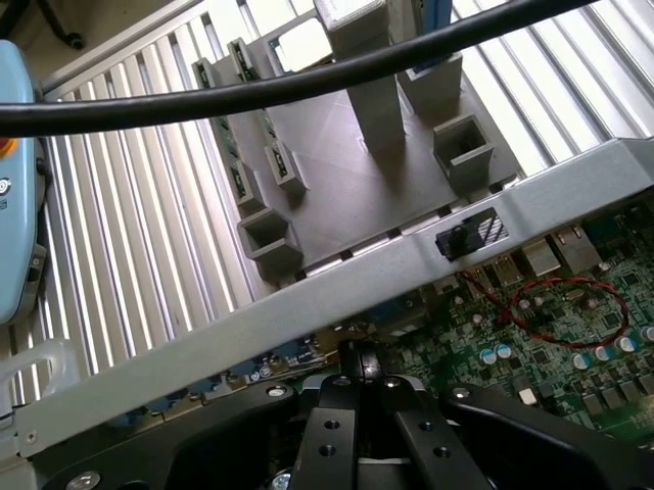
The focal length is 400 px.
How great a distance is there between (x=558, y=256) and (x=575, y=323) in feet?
0.15

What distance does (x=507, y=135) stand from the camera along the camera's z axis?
299 millimetres

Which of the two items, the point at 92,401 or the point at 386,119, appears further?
the point at 386,119

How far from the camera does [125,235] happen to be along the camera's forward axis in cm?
37.2

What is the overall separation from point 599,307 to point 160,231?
0.34 metres

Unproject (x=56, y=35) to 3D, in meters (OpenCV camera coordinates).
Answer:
(-1.083, -0.863, 1.597)

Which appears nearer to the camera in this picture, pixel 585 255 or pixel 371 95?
pixel 585 255

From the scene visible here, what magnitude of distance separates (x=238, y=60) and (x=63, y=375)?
271 mm

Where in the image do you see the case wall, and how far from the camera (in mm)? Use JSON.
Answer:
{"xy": [308, 296], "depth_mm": 127}

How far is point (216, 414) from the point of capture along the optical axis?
0.311 feet

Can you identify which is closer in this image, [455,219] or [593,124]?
[455,219]

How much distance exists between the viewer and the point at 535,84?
0.30 metres

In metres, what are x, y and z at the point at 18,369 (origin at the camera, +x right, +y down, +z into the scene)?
(-0.152, 0.059, 0.196)

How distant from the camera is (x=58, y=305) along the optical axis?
374 mm

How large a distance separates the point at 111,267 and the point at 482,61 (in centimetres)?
36.6

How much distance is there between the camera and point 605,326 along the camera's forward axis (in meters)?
0.24

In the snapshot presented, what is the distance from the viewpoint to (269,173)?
1.108 feet

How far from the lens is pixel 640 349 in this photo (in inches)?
8.99
